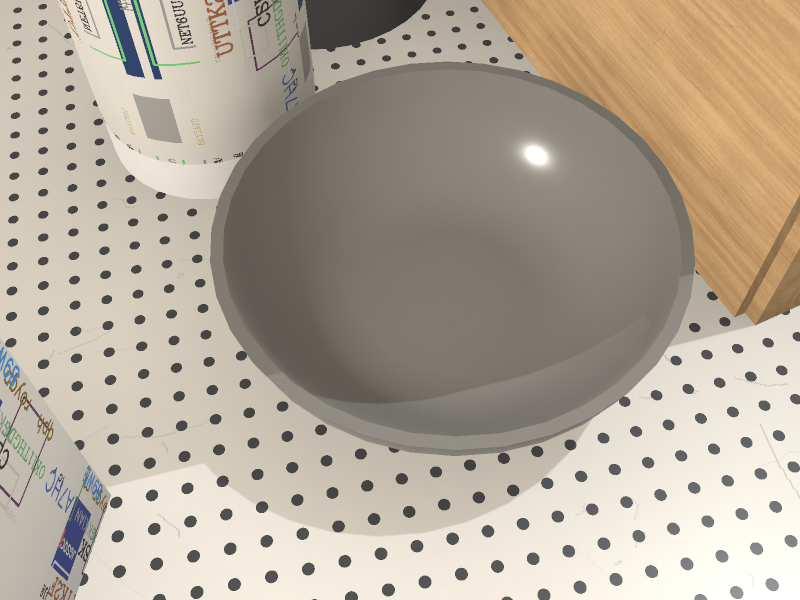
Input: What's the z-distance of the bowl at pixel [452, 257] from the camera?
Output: 25.4 cm
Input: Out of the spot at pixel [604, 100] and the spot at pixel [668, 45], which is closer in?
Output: The spot at pixel [668, 45]
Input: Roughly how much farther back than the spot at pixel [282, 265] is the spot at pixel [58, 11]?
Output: 7.5 cm
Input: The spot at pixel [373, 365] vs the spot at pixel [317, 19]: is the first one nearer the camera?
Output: Yes
